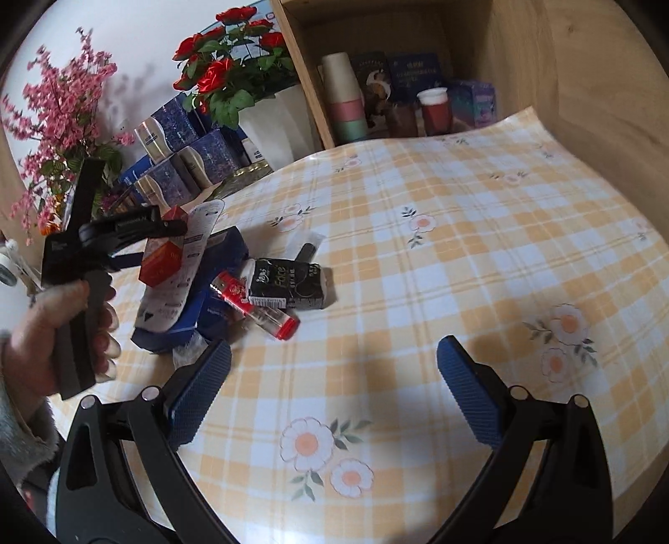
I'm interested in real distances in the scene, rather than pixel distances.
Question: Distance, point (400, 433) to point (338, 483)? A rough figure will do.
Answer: 51 mm

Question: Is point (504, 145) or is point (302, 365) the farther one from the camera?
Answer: point (504, 145)

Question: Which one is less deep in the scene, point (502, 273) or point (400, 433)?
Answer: point (400, 433)

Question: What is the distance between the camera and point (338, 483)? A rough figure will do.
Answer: 118 mm

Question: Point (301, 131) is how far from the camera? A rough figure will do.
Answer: 475 mm

